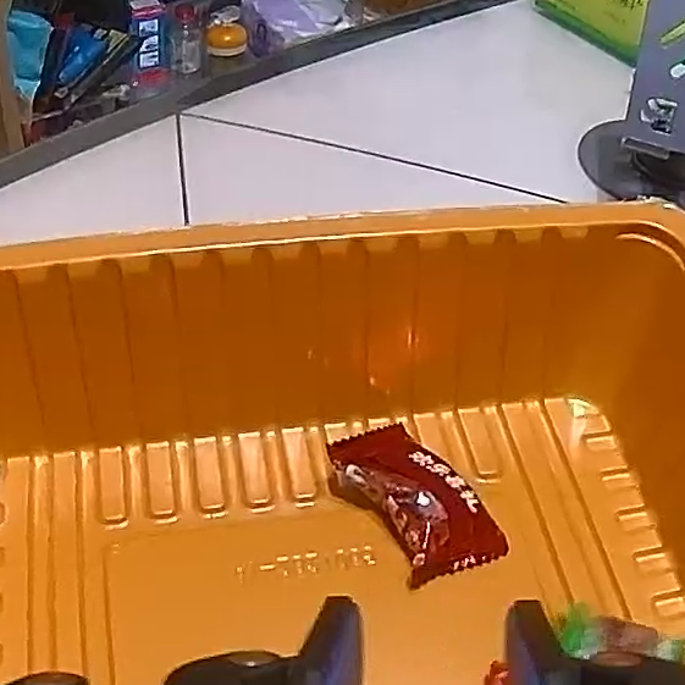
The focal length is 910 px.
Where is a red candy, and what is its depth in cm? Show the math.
Position in the image: (430, 508)
Endpoints: (363, 433), (463, 568)
Apparent size = √((463 - 363)² + (568 - 433)²) = 168 px
Physical size ≈ 5.3 cm
Distance from the camera = focal length · physical size / apparent size = 910 · 5.3 / 168 = 28.7 cm
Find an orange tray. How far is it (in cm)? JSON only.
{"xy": [64, 453], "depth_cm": 27.8}
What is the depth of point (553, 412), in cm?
31.7
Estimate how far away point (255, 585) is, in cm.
25.8
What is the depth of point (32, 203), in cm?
36.6
